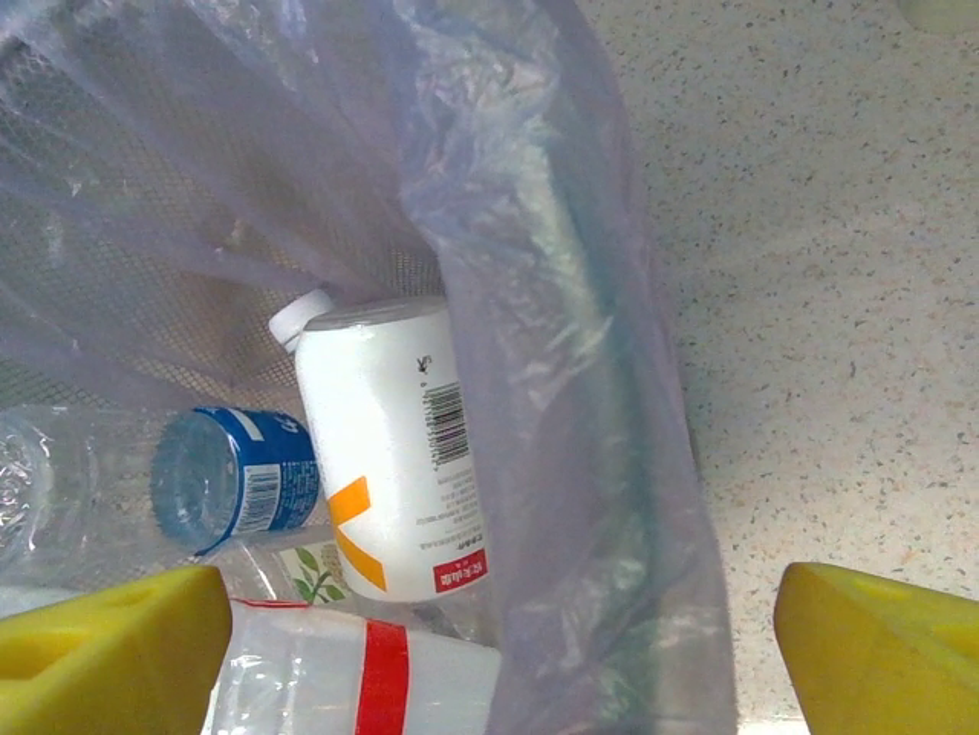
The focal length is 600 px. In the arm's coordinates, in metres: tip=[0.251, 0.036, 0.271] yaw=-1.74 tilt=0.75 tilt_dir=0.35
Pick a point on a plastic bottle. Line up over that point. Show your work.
Plastic bottle: pixel (110, 493)
Spot straight below the gripper: (700, 509)
Offset right in the picture: about -0.181 m
Offset up in the picture: about 0.014 m
Picture right, in the arm's axes = (cos(yaw), sin(yaw)) = (cos(-1.74), sin(-1.74)) = (-0.168, -0.986)
Picture up, in the arm's axes = (-sin(yaw), cos(yaw)) = (0.986, -0.168)
Move = offset right * picture right + offset up * picture up = -0.181 * (-0.168, -0.986) + 0.014 * (0.986, -0.168) = (0.044, 0.176) m
New position = tip + move = (0.251, 0.036) + (0.044, 0.176) = (0.295, 0.212) m
Distance to move = sqrt(0.044^2 + 0.176^2) = 0.181 m
Lined up before moving (within 0.02 m)? 0.181 >= 0.02, so no
